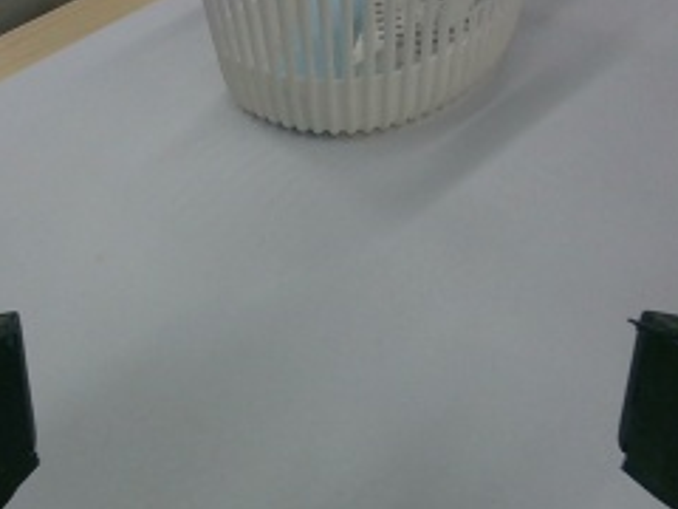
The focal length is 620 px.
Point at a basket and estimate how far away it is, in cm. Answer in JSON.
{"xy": [357, 35], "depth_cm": 23.0}
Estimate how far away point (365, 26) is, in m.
0.23
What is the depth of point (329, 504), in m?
0.17
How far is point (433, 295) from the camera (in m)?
0.21
